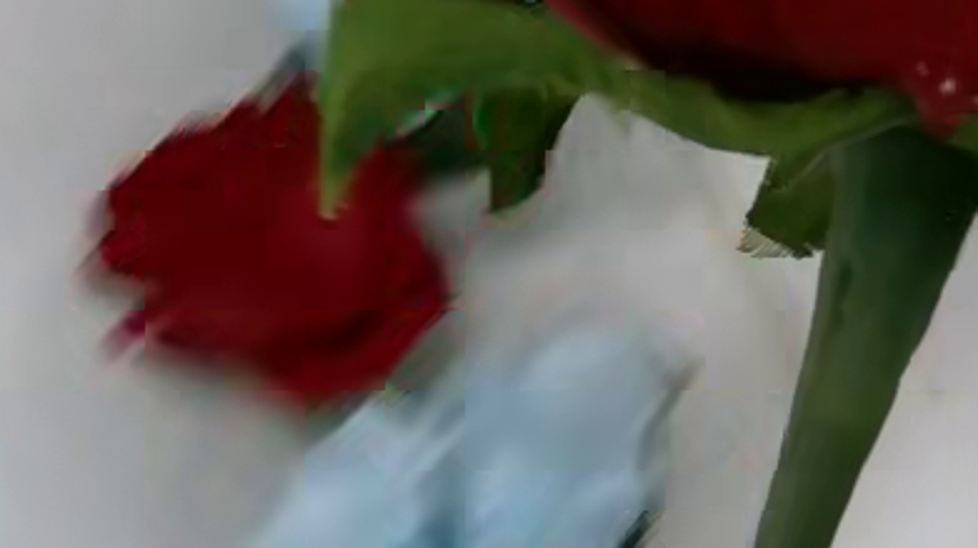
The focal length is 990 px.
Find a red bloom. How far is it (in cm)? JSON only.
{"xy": [233, 236], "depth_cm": 22.6}
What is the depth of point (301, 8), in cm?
26.1
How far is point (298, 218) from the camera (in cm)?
22.9
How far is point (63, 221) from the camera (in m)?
0.260
